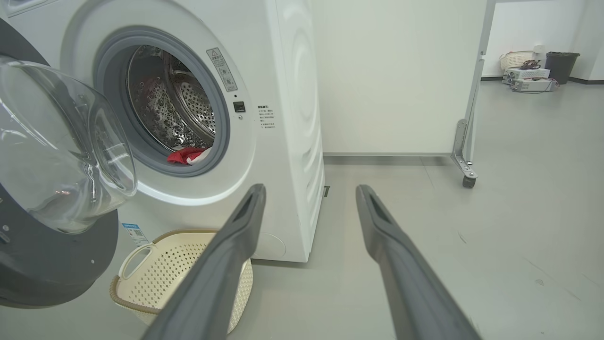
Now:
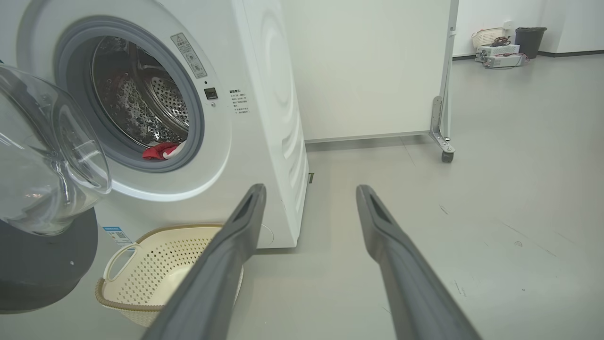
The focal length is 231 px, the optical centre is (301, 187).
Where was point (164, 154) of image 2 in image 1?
[188, 159]
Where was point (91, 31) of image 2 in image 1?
[132, 40]
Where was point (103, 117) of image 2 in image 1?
[133, 120]
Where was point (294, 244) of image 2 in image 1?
[306, 259]
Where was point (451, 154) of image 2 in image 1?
[473, 179]
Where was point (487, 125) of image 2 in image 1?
[512, 152]
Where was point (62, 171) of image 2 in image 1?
[92, 173]
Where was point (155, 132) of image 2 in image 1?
[179, 135]
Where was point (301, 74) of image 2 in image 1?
[325, 88]
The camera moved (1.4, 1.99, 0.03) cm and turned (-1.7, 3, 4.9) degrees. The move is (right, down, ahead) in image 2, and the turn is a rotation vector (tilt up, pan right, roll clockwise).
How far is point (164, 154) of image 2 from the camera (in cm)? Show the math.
In image 1: (188, 159)
Lens distortion: small
Corrected for the turn = (188, 159) rotated by (1.7, -3, -4.9) degrees = (170, 162)
Parallax in y = 162 - 154 = 8 px, too small to triangulate
Depth by eye ≈ 57.1 cm
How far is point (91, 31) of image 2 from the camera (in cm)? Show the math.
In image 1: (132, 40)
Lens distortion: too large to triangulate
Depth by eye ≈ 37.5 cm
